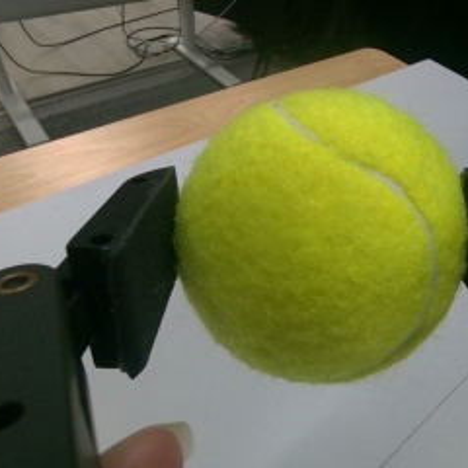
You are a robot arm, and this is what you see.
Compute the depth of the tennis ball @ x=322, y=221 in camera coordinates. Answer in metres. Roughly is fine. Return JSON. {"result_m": 0.08}
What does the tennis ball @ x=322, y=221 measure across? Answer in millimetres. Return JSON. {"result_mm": 66}
